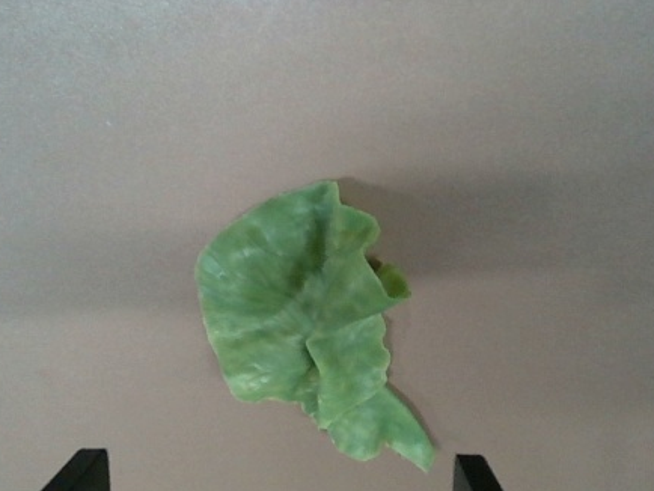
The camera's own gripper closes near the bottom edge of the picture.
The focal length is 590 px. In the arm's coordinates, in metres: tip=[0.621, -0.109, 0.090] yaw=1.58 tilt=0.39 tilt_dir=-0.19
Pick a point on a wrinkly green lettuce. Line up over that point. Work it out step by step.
Wrinkly green lettuce: at (293, 294)
Spot straight below the gripper: (312, 311)
Gap right in the image ≈ -0.007 m
Gap up in the image ≈ 0.008 m
Image right, in the arm's axes = (cos(yaw), sin(yaw)) = (cos(1.58), sin(1.58)) = (-0.009, 1.000)
Image up, in the arm's axes = (-sin(yaw), cos(yaw)) = (-1.000, -0.009)
Move = gap right × image right + gap up × image up = -0.007 × (-0.009, 1.000) + 0.008 × (-1.000, -0.009) = (-0.008, -0.007) m
New position = tip + move = (0.621, -0.109) + (-0.008, -0.007) = (0.613, -0.116) m
Length of the move = √((-0.008)² + (-0.007)²) = 0.011 m
Lined up before the move (within 0.02 m)? 0.011 < 0.02, so yes
